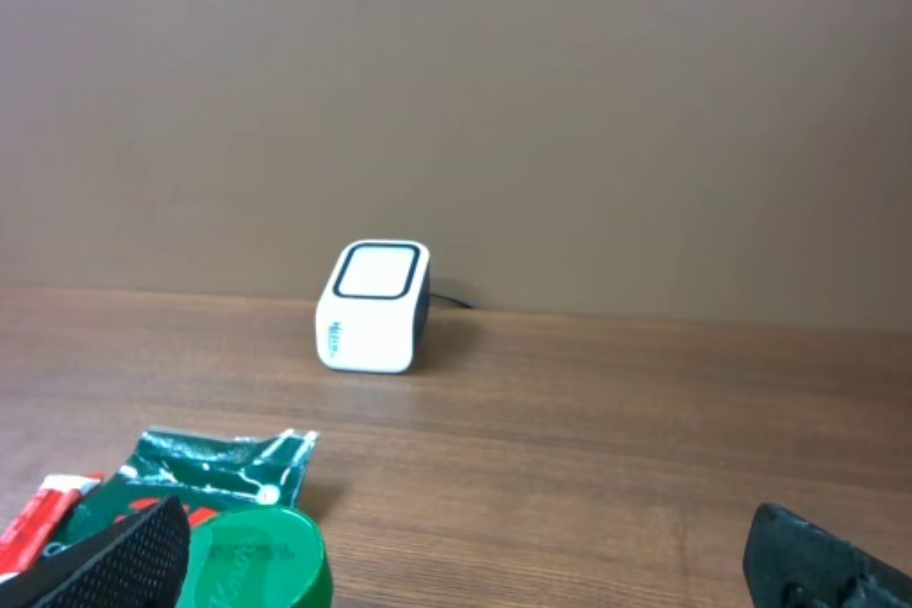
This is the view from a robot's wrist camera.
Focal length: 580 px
Q1. If a pan meant to centre the packet at [245, 471] went the wrong way, which edge of the view would the packet at [245, 471] drift toward, right or left?
A1. Left.

Q2. Is the green lid at [256, 594]'s pixel x-coordinate less than half the image width?
A2. Yes.

Q3. Camera's-eye view: which sideways move, left or right, would carry the gripper clear of the packet at [245, 471]?
A3. Right.

